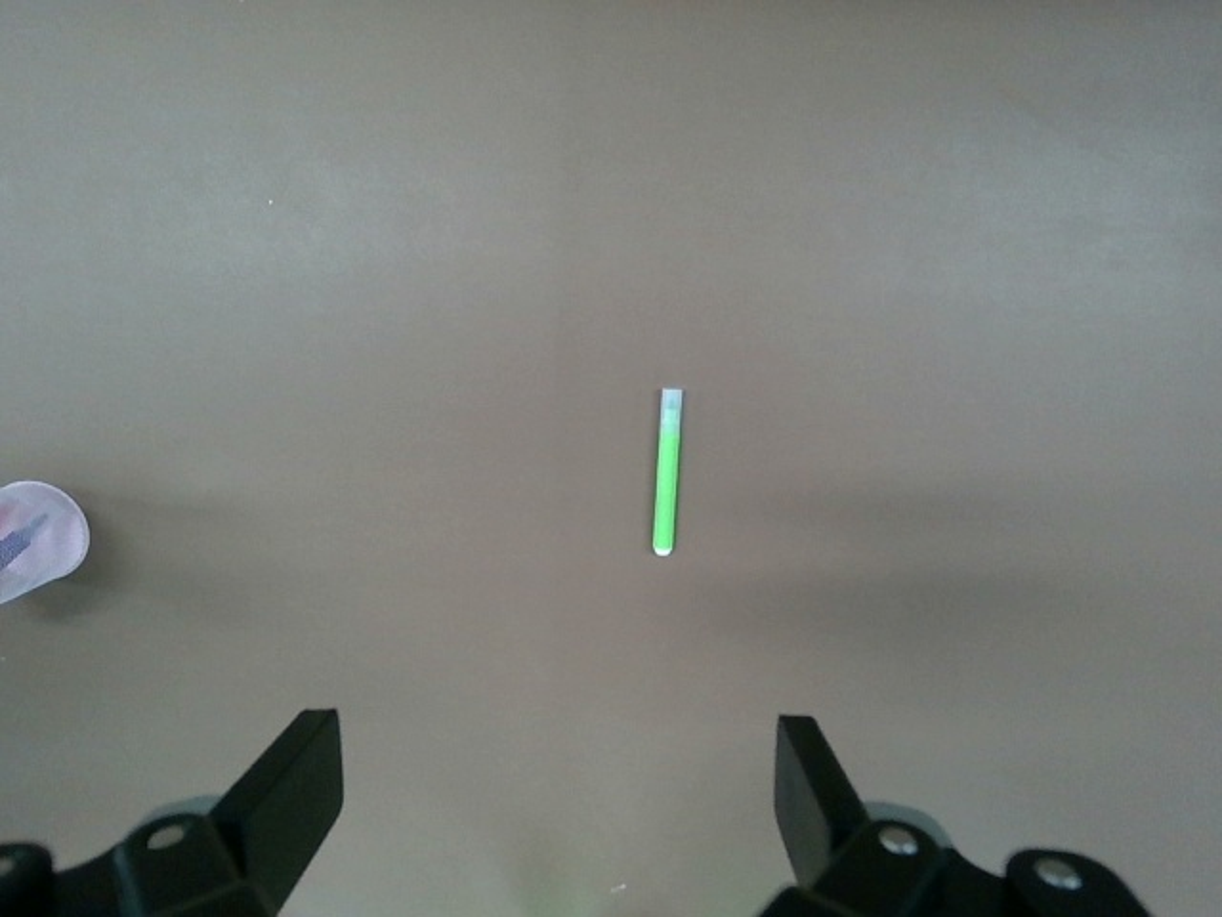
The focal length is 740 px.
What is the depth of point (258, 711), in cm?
62.4
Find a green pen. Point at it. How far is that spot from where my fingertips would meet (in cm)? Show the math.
Where the fingertips would meet: at (567, 730), depth ≈ 16.4 cm
Green pen: at (673, 396), depth ≈ 57.4 cm
Forward = object depth - fingertip depth = 57.4 - 16.4 = 41.0 cm
Right of the fingertips ≈ 5.5 cm
Down from the fingertips ≈ -11.0 cm
Total distance = √(forward² + right² + down²) = √(41.0² + 5.5² + (-11.0)²) = 42.8 cm
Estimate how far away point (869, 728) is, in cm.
63.1
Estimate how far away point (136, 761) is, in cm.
63.1
